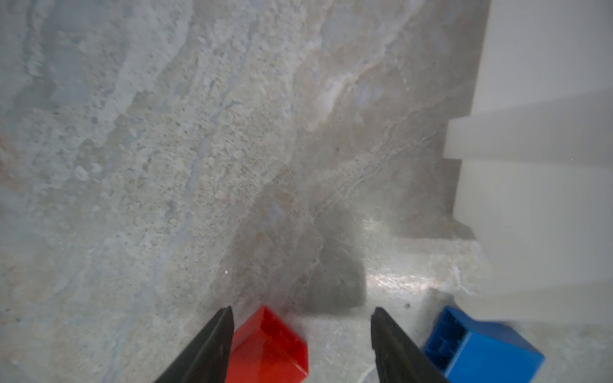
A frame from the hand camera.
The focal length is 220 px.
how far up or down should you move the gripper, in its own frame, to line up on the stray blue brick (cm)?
Around 0.9 centimeters down, I think.

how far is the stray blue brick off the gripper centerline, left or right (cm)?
7.4 centimeters right, approximately.

